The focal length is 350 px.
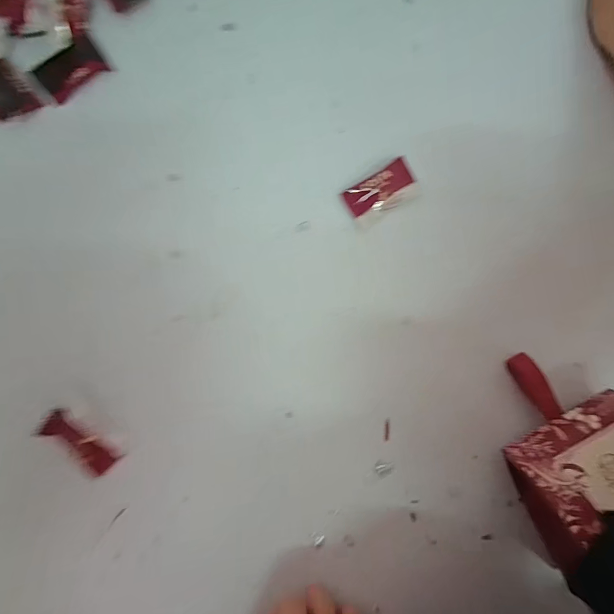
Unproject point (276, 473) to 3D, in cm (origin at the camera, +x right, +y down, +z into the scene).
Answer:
(-2.5, 13.7, 29.9)

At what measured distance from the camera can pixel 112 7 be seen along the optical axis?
314mm

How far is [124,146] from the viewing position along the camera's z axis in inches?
11.83

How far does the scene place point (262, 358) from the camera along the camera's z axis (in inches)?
12.26

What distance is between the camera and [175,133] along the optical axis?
30.8 cm

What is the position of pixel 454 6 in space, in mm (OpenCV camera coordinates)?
(146, -297, 322)

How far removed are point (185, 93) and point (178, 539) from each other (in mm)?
375

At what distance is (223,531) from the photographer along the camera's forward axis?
283 mm

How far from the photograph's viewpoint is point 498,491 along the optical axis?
0.28 meters

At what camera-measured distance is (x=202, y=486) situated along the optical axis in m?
0.29

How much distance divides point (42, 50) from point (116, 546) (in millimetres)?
426

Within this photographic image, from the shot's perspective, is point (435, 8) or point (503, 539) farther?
point (435, 8)

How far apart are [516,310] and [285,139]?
260 mm

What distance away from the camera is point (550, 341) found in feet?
0.98

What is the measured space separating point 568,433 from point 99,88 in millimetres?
481

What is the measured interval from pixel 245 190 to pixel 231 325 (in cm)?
12.2

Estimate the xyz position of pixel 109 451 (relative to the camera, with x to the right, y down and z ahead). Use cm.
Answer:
(-15.2, 10.9, 27.7)

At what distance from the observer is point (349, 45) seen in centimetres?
32.4

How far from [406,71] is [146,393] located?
0.37m

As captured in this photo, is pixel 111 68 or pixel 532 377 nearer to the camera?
pixel 532 377

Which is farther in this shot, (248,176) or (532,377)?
(248,176)
